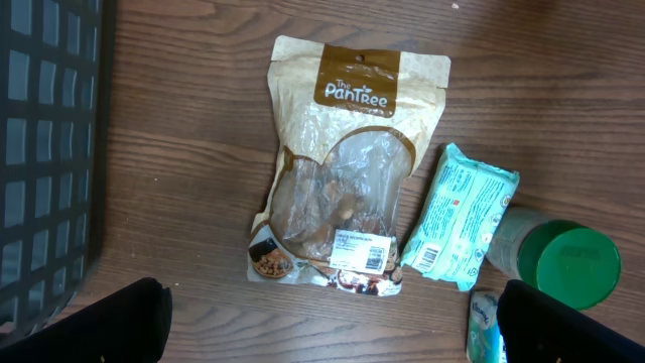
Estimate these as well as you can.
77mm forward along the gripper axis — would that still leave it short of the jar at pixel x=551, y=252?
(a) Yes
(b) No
(a)
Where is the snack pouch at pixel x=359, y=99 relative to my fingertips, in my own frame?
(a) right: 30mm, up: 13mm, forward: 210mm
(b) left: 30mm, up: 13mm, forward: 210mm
(a)
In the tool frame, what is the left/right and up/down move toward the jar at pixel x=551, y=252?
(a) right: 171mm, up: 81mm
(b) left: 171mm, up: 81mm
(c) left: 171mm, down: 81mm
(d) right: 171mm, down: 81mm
(d)
